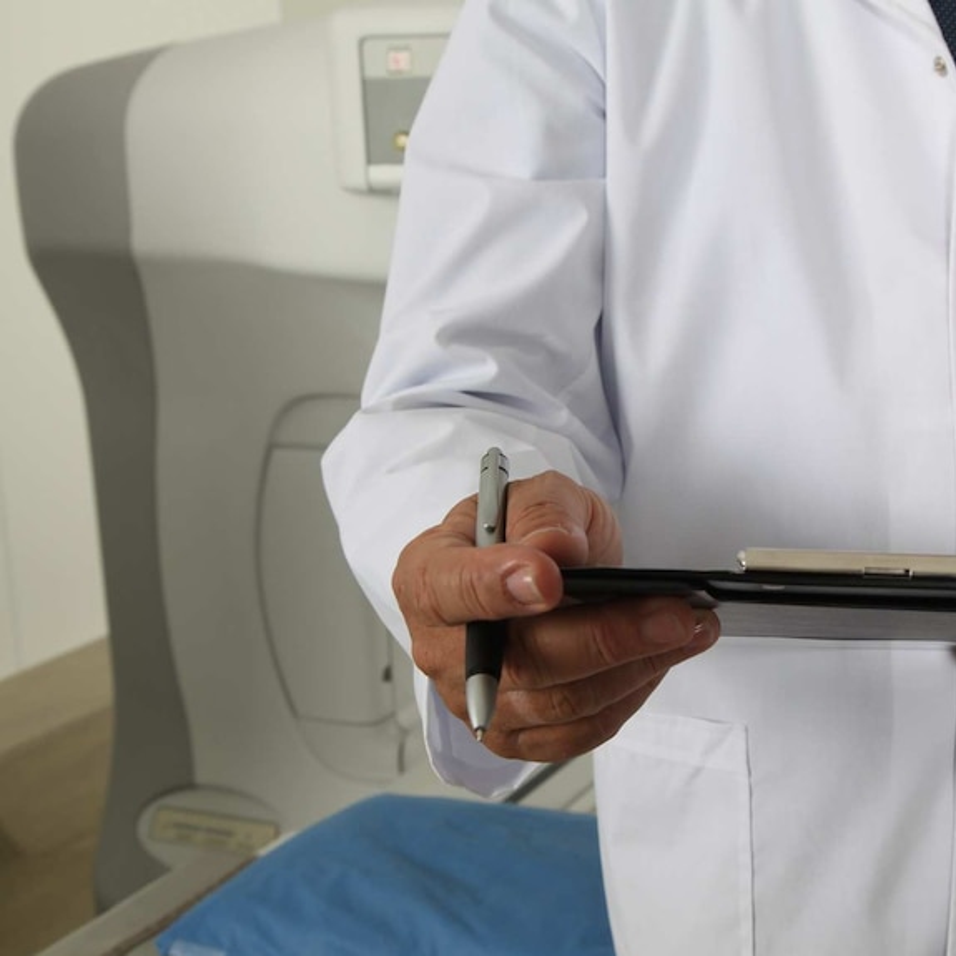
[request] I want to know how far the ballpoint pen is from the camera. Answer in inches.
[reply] 33.3
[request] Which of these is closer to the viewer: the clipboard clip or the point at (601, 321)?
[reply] clipboard clip
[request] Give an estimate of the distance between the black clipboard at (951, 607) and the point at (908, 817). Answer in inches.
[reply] 12.2
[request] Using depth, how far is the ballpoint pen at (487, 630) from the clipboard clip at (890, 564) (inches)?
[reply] 6.8
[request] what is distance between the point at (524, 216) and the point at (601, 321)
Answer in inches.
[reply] 3.9
